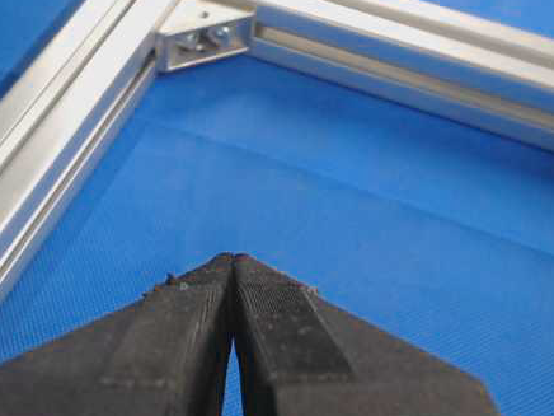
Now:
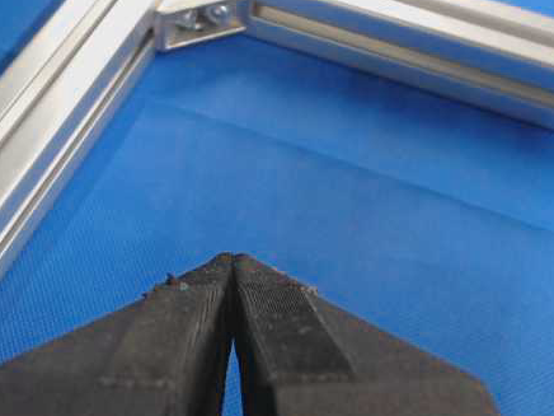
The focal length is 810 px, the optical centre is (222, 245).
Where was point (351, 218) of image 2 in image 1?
[352, 239]
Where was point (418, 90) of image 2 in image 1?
[419, 111]
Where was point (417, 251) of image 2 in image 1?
[418, 272]
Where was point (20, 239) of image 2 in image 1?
[22, 261]
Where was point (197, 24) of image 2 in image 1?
[199, 45]
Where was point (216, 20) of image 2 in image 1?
[218, 41]
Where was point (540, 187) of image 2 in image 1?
[541, 208]
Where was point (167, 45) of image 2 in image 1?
[168, 66]
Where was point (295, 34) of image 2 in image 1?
[296, 55]
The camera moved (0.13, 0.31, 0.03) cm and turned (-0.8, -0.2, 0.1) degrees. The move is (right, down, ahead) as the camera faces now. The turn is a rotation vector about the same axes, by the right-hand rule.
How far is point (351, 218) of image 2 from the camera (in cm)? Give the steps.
Same point in image 1: (352, 239)
Lens distortion: small
Without the rotation = (352, 239) rotated by (0.8, 0.2, -0.1) degrees = (355, 227)
Disparity in y = 227 - 218 = 9 px, too small to triangulate
Depth by eye ≈ 27.4 cm
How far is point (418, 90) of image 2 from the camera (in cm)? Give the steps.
Same point in image 1: (419, 111)
Lens distortion: small
Without the rotation = (419, 111) rotated by (0.8, 0.2, -0.1) degrees = (422, 99)
Disparity in y = 99 - 90 = 9 px, too small to triangulate
Depth by eye ≈ 31.4 cm
